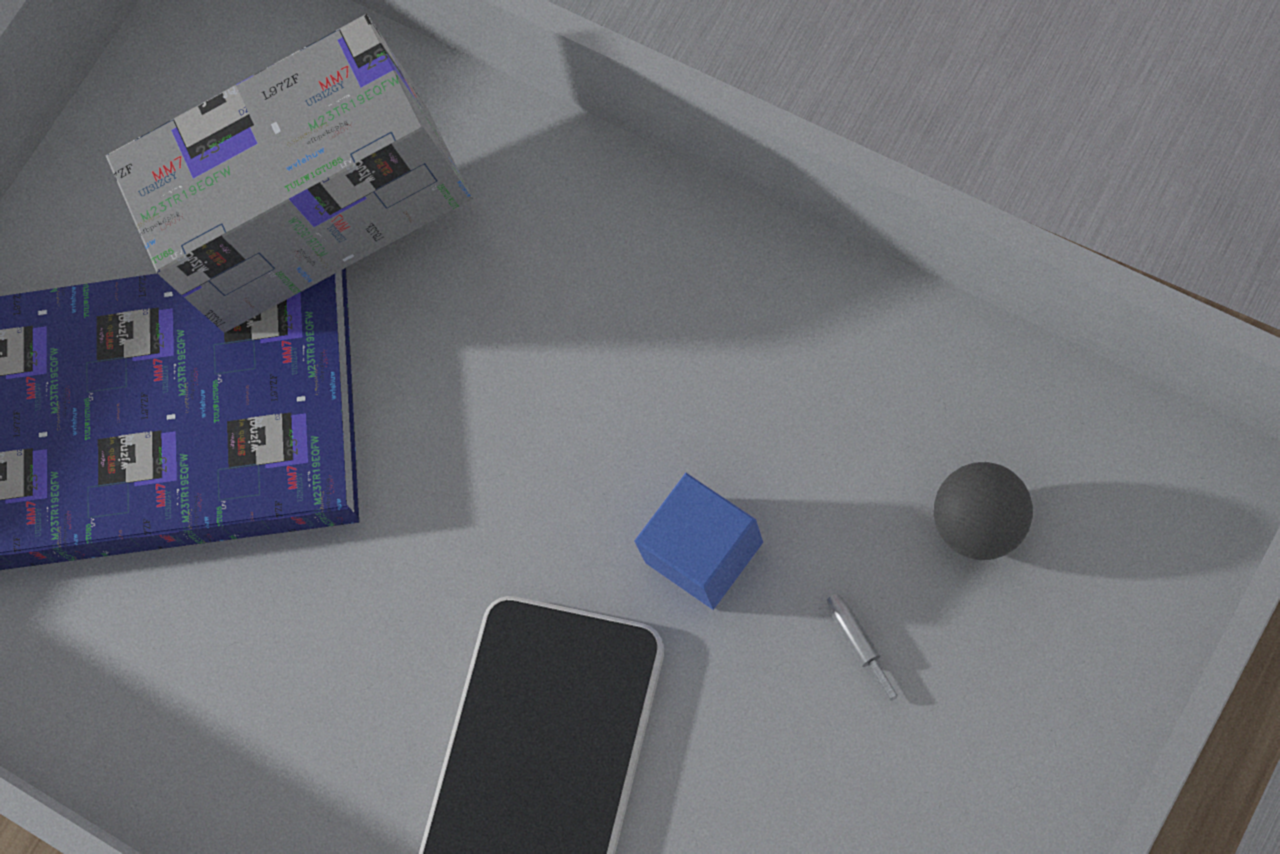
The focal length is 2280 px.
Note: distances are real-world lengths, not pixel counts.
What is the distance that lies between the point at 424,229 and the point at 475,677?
0.689 feet

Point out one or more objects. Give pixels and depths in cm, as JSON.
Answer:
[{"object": "ball", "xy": [983, 511], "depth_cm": 90.2}]

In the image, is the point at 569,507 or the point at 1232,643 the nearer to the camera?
the point at 1232,643

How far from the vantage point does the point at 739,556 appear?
0.93 m

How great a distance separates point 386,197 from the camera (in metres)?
0.95

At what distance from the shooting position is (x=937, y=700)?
0.92 m

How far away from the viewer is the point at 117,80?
3.508 feet

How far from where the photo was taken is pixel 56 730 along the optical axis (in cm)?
96.8

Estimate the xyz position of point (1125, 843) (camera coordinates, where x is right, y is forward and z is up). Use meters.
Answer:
(0.175, 0.820, -0.150)

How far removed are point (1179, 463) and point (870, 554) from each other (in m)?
0.13

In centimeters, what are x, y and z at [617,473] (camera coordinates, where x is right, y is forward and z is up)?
(-1.0, 97.0, -2.0)

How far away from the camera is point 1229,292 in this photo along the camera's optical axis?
1788 mm

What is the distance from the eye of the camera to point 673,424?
0.97m

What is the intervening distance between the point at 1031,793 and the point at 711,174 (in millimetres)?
305

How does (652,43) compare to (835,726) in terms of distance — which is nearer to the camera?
(835,726)

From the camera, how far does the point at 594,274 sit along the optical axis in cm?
100.2

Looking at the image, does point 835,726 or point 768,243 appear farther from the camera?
point 768,243

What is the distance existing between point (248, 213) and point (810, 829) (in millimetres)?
335
